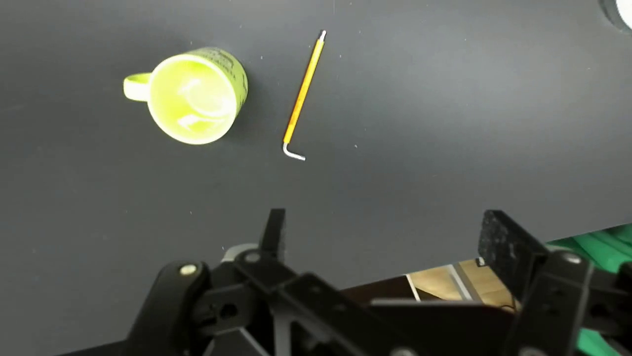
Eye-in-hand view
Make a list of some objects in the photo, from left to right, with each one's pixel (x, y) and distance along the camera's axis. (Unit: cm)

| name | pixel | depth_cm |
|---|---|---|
| yellow mug | [195, 97] | 43.7 |
| green fabric | [608, 249] | 63.5 |

